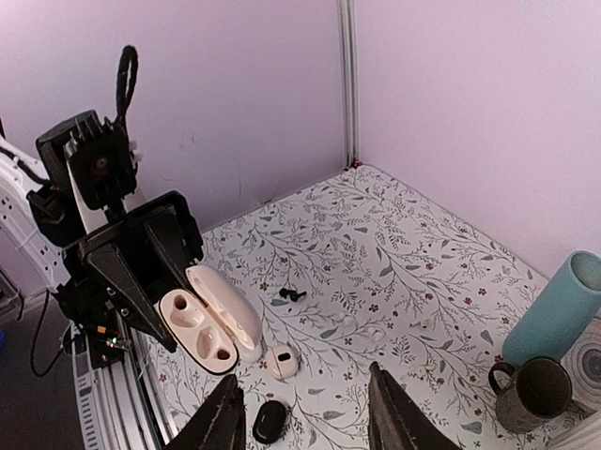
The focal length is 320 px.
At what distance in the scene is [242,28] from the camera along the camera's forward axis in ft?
2.00

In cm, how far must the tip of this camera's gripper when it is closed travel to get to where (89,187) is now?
15.3

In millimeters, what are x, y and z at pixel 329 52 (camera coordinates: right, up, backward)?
(71, 440, -749)

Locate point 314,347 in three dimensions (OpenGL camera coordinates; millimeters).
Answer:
(20, -199, -485)

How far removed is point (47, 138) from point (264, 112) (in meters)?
0.59

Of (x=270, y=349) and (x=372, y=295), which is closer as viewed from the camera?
(x=270, y=349)

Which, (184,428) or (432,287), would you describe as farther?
(432,287)

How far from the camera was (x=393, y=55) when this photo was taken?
658mm

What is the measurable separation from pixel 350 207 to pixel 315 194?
106mm

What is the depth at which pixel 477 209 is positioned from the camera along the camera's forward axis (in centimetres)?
63.4

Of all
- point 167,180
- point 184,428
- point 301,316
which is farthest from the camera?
point 167,180

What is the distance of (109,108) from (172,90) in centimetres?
14.0

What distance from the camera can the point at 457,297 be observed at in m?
0.52

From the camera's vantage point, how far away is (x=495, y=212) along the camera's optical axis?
0.59m

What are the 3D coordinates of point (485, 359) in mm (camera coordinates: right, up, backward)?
(291, -217, -420)

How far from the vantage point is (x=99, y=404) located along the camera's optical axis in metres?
0.41

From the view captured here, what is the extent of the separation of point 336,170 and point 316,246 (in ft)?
1.22

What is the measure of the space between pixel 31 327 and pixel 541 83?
113.2cm

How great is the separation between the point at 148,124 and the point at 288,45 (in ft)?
1.22

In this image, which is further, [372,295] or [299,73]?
[299,73]

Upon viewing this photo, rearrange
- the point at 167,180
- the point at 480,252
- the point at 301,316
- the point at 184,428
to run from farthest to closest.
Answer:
the point at 167,180 > the point at 480,252 > the point at 301,316 > the point at 184,428

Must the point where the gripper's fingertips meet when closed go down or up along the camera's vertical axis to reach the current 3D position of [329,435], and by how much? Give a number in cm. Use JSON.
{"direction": "down", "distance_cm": 23.8}

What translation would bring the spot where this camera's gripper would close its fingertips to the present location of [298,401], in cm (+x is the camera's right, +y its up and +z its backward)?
(-0.7, -20.7, -32.2)

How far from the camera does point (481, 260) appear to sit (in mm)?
583

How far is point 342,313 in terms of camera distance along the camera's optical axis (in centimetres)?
52.3

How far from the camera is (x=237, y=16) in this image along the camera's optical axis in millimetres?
587

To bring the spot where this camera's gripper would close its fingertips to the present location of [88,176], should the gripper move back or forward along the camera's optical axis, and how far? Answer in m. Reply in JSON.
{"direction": "forward", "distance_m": 0.055}
